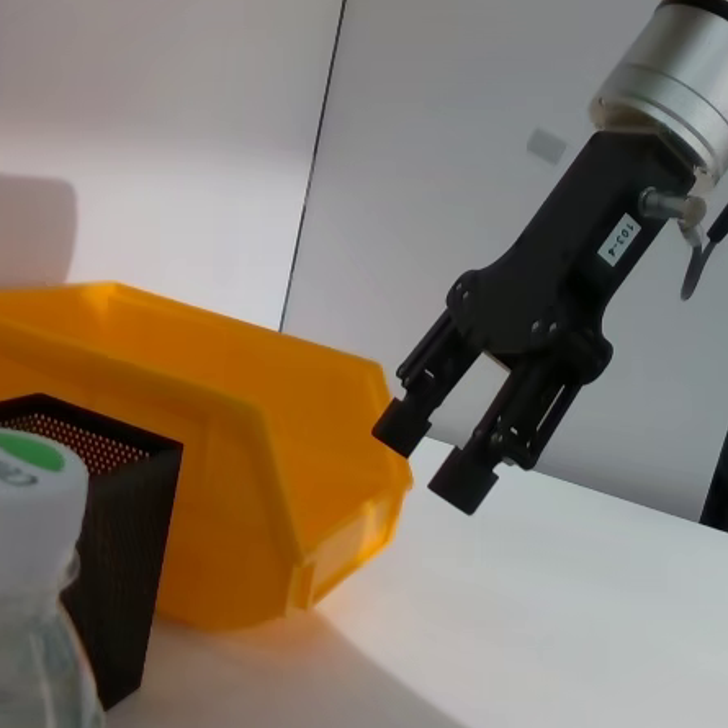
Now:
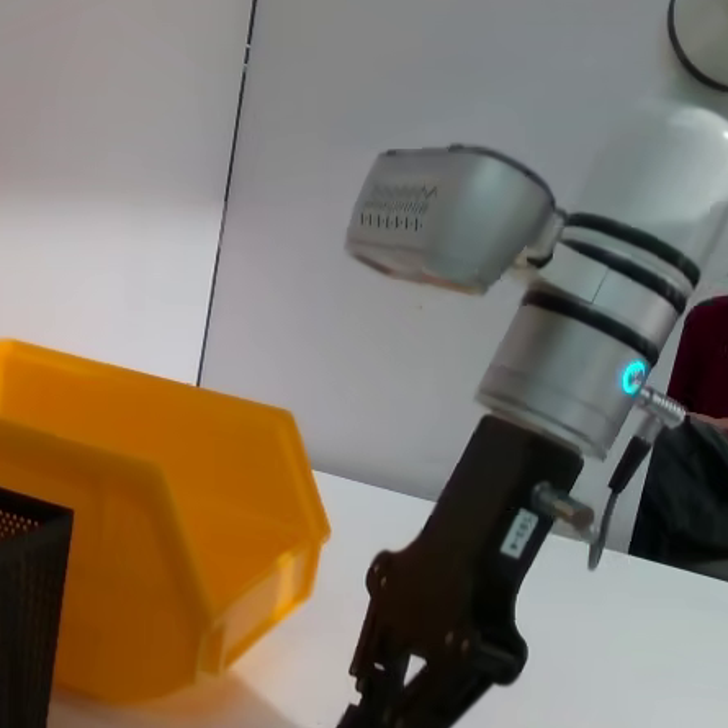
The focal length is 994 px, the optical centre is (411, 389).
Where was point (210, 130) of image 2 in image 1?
[303, 84]
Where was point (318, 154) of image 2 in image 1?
[407, 111]
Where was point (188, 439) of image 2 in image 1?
[280, 385]
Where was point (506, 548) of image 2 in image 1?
moved
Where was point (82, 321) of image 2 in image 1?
[176, 268]
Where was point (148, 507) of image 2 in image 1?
[248, 446]
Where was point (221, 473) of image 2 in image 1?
[310, 420]
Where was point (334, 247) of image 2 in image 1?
[419, 206]
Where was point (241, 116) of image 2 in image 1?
[333, 72]
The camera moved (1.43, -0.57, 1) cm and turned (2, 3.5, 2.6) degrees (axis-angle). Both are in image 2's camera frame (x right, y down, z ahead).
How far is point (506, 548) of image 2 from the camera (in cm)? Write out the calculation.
Match in image 1: it moved, so can't triangulate
Depth ≈ 35.7 cm
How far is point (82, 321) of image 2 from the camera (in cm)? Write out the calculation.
Match in image 1: (176, 268)
Lens distortion: small
With the camera's turn undone = (176, 268) rotated by (-2, -3.5, -2.6) degrees = (107, 314)
Shift in x = 107 - 82 = 25 px
Pixels from centre = 107 - 411 = -304 px
Depth = (focal length · move right - pixels from centre · move ahead) / shift = (994 · 1.43 - (-304) · 1) / 25 = (1421.42 - (-304)) / 25 = 1725.42 / 25 = 69.0 cm
